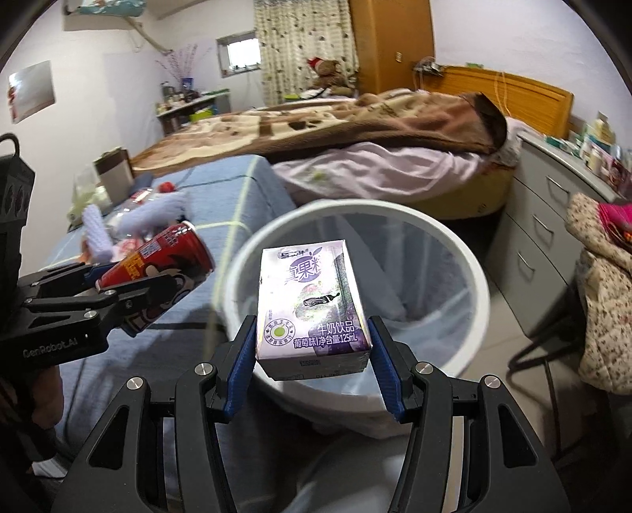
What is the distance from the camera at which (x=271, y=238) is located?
0.887ft

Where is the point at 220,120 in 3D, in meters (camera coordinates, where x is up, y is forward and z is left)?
(0.908, 1.299, 0.575)

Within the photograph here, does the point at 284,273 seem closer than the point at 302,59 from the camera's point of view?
Yes

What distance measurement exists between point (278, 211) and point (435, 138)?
0.534 meters

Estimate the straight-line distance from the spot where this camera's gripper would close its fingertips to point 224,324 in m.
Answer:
0.095

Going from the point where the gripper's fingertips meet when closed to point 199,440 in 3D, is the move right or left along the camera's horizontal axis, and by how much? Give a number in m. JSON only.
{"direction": "left", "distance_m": 0.029}

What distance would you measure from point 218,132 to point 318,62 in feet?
6.027

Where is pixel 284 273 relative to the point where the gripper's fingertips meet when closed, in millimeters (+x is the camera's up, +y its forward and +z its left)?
(30, 1, 14)

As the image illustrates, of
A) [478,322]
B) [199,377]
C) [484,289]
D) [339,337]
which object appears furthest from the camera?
[484,289]

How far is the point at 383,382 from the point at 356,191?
575 mm

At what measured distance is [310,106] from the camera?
1400 mm

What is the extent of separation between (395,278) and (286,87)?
106.81 inches

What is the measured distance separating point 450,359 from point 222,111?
2.803 metres

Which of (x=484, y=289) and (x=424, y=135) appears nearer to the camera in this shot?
(x=484, y=289)

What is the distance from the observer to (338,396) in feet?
0.434

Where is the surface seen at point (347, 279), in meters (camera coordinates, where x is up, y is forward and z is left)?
(-0.009, 0.122, -0.019)

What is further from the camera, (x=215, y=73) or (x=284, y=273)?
(x=215, y=73)

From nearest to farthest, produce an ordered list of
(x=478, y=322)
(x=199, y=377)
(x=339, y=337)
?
(x=199, y=377), (x=339, y=337), (x=478, y=322)

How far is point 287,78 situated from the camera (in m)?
2.110

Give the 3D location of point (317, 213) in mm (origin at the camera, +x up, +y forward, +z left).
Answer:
(59, 295, -9)

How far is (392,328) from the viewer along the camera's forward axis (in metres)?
0.328

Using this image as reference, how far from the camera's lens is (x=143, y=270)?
0.437 feet

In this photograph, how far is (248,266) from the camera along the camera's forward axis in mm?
240

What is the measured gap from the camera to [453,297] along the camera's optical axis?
0.731 feet

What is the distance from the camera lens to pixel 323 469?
169 millimetres

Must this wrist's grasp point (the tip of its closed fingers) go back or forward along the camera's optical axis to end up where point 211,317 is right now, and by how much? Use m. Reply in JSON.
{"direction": "forward", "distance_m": 0.067}

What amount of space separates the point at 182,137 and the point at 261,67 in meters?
1.654
